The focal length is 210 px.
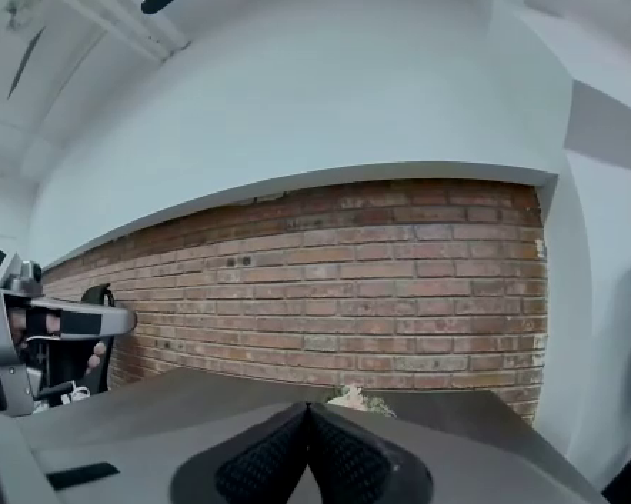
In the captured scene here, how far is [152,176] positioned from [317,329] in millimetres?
989

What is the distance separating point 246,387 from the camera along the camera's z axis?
1.934 ft

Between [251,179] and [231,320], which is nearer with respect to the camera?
[251,179]

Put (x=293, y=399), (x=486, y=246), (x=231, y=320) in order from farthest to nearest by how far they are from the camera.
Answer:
(x=231, y=320)
(x=486, y=246)
(x=293, y=399)

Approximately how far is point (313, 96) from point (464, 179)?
57.1 cm

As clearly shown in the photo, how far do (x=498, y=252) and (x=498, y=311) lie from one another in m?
0.19

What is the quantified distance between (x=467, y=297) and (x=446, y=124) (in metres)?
0.52

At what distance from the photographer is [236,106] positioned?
2.579 ft

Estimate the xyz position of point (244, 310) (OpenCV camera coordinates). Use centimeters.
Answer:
(-25.9, 20.7, 74.0)

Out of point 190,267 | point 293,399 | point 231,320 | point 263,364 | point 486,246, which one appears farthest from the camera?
point 190,267

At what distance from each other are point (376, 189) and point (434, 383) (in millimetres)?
647

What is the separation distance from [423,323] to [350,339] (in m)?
0.23

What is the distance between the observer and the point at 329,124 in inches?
25.66

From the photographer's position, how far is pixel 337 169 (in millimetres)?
619

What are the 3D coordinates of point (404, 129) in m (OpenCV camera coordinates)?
(0.255, -0.366, 0.588)

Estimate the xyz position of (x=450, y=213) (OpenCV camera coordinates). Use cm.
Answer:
(42.2, -13.5, 62.9)

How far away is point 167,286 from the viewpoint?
2.855ft

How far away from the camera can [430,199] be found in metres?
0.66

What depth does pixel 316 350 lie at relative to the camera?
64.5 centimetres

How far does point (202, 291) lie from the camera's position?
31.82 inches

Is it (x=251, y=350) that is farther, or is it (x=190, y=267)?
(x=190, y=267)

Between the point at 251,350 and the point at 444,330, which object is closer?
the point at 444,330

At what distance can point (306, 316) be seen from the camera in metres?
0.68
